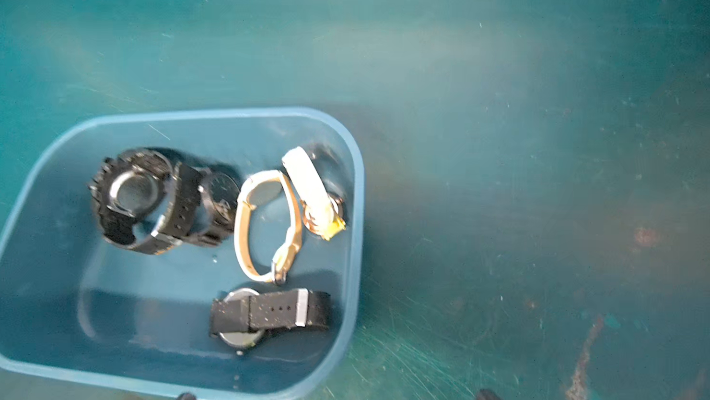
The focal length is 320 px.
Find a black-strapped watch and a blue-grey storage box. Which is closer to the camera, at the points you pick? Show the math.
Black-strapped watch: pixel (249, 313), depth ≈ 22.3 cm
Blue-grey storage box: pixel (92, 313), depth ≈ 25.9 cm
Compare the depths: 22.3 < 25.9
Closer: black-strapped watch
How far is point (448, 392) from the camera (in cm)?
20.4
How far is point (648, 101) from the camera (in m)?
0.245
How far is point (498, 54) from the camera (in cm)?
28.1
